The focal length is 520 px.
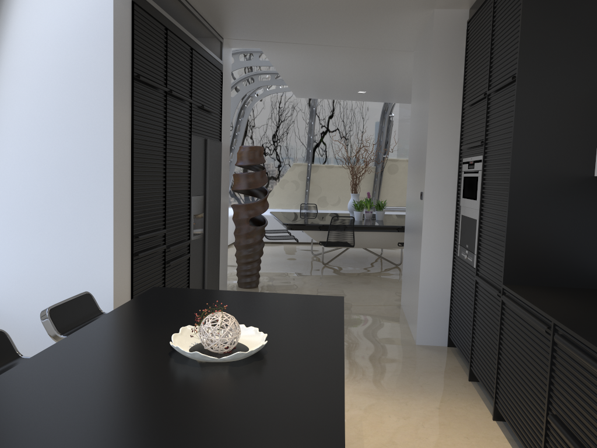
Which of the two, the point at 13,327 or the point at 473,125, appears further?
the point at 473,125

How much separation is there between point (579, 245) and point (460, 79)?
1.92 metres

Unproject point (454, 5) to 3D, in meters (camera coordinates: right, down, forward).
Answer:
(1.28, -1.80, 4.25)

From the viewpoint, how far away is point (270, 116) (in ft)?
35.3

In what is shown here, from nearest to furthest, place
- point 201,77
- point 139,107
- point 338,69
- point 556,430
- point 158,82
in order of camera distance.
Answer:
point 556,430 < point 139,107 < point 158,82 < point 201,77 < point 338,69

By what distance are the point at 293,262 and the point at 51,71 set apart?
19.7 ft

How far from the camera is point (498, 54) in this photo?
3.40m

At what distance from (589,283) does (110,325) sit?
267 centimetres

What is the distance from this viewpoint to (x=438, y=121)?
174 inches

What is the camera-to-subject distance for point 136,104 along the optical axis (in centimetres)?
345

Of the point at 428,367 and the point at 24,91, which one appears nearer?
the point at 24,91

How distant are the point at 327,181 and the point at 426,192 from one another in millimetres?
6950

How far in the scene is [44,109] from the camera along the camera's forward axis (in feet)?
10.5

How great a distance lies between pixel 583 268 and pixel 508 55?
4.50 feet

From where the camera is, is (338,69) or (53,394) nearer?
(53,394)

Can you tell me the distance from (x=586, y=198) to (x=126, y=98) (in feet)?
9.44

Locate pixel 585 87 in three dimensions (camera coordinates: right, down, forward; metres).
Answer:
(1.65, -0.79, 2.97)

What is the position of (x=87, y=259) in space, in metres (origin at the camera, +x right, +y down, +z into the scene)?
(-1.32, 0.22, 3.25)

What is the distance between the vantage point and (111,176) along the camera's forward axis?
10.4 feet

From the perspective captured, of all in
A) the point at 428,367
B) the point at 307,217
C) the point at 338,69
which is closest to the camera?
the point at 428,367

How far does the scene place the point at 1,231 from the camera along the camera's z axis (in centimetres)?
330

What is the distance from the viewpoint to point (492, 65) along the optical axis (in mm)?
3548

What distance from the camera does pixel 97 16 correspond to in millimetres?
3104
